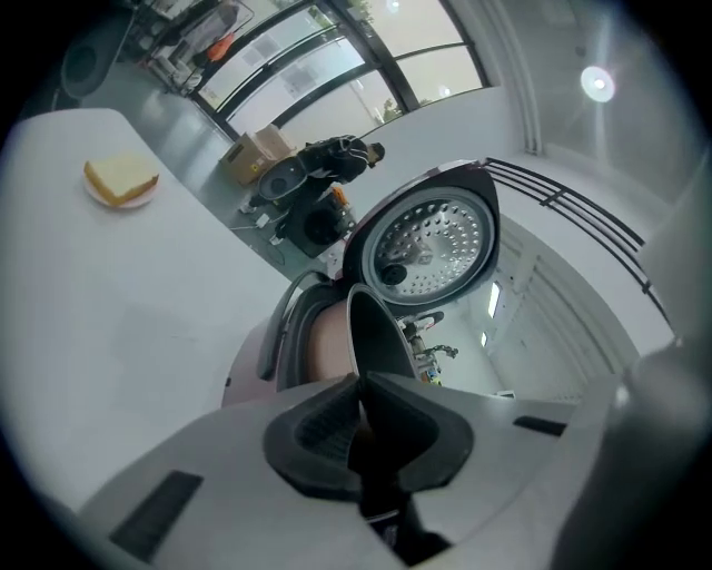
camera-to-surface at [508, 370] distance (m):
3.4
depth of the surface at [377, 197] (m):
2.7
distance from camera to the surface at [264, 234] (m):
1.7
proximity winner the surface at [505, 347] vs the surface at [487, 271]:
surface at [487, 271]
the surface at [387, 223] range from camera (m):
0.2
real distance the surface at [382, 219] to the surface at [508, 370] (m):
5.6
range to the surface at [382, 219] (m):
0.2
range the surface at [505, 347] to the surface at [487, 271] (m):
4.8
